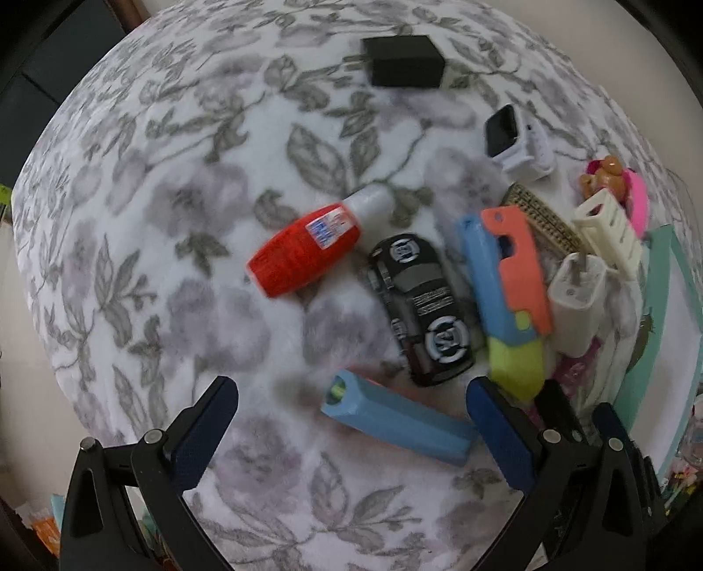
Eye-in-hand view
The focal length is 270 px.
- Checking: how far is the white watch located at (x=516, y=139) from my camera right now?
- 9.4 cm
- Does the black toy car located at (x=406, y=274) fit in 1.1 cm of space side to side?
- No
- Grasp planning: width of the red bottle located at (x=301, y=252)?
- 2.2 cm
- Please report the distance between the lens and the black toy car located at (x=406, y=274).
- 10.2 cm
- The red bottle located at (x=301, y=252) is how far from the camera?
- 10.1 cm
